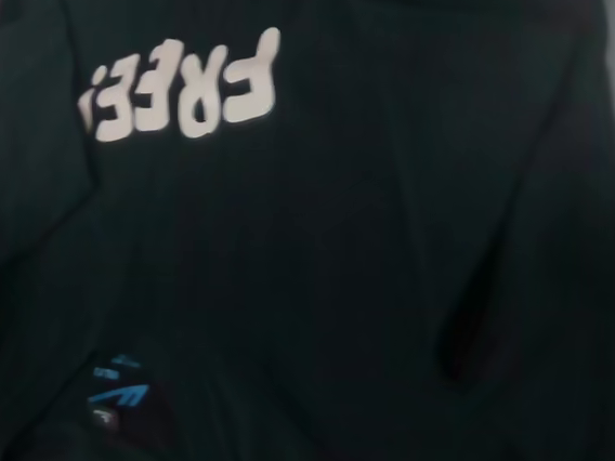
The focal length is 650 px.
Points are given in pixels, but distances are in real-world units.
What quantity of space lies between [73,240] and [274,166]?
163 millimetres

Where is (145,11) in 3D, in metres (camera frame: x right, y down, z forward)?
(-0.098, -0.133, 0.401)

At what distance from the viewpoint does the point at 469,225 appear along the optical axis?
223mm

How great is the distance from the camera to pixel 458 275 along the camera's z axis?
0.22 metres

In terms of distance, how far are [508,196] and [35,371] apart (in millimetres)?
303

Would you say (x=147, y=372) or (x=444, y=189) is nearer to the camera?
(x=444, y=189)

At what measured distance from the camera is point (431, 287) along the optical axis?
9.05 inches

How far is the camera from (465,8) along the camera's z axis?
0.24 meters

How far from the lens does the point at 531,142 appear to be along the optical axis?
214 mm

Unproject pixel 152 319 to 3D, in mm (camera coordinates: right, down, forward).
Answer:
(-78, 45, 335)

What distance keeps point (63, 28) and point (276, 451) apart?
340 mm

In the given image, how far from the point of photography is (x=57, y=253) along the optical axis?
1.335 ft

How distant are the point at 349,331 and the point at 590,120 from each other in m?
0.12

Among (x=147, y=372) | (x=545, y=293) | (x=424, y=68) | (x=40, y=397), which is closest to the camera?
(x=545, y=293)

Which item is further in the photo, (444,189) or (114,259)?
(114,259)

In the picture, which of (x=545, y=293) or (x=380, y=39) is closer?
(x=545, y=293)

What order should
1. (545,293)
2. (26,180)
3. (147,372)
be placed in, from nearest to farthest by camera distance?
(545,293) → (147,372) → (26,180)

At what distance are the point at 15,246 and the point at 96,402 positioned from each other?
0.479ft

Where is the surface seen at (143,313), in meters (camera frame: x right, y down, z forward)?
(-0.084, 0.043, 0.340)

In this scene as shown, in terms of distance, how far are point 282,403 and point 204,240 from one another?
0.307ft

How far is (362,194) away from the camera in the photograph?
0.867 feet

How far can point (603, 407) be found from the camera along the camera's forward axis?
0.629ft

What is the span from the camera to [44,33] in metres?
0.48
